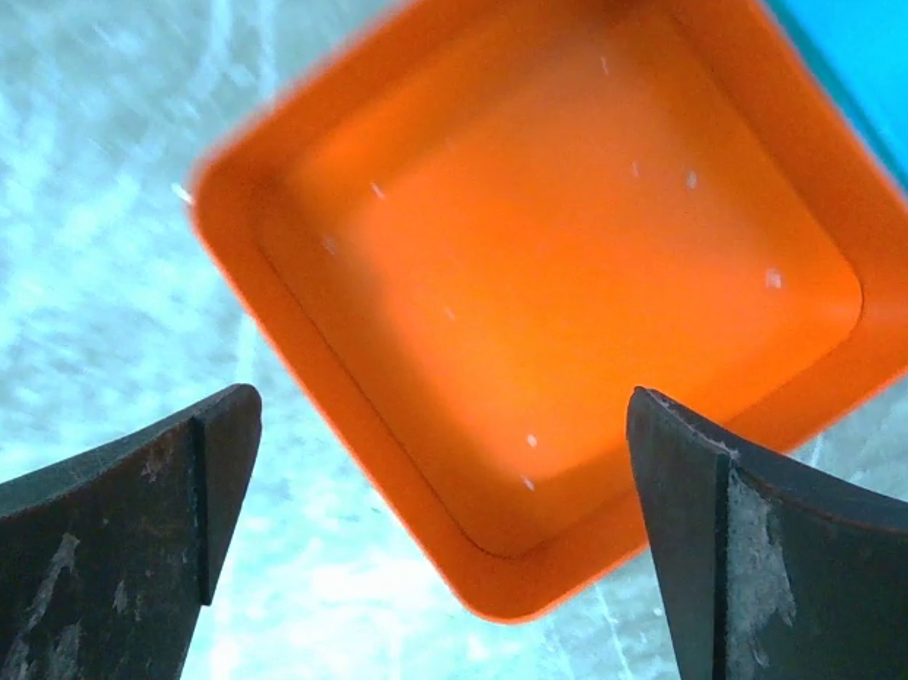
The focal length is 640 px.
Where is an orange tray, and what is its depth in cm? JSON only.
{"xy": [560, 208], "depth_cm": 24.9}
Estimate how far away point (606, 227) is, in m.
0.248
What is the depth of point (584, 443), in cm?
25.2
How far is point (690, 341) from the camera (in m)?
0.247
